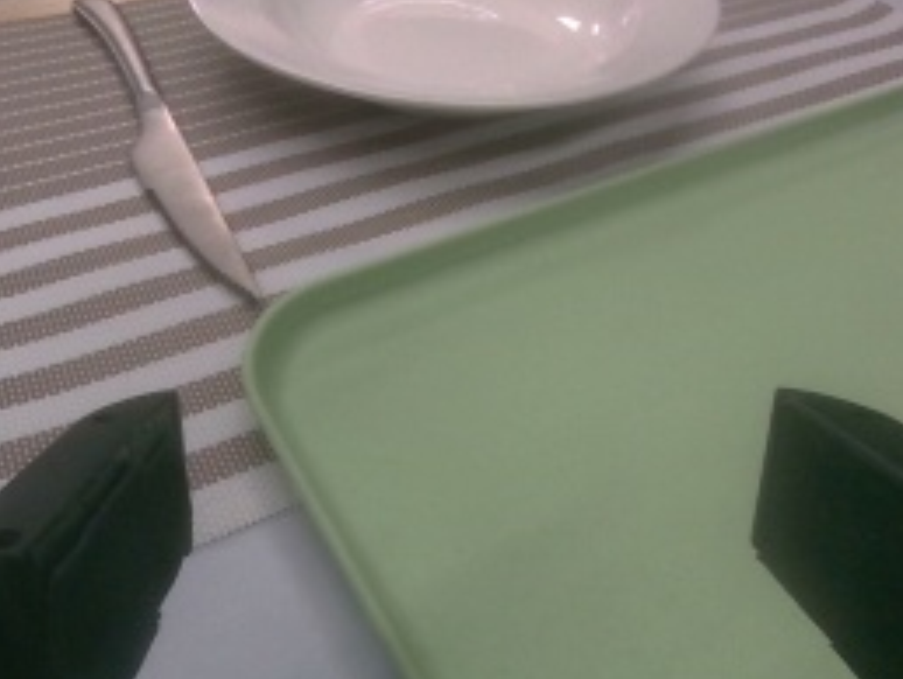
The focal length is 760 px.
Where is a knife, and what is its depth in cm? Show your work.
Location: (173, 166)
Opposite edges: (133, 167), (183, 142)
Size in pixels = sqrt((183 - 133)^2 + (167 - 142)^2) = 56 px
Actual size ≈ 2.1 cm
Depth = focal length * actual size / size in pixels = 760 * 2.1 / 56 = 28.5 cm
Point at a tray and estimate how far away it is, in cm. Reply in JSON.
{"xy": [708, 316], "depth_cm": 22.3}
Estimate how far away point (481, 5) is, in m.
0.35
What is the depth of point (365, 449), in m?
0.19
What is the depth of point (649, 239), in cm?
24.5
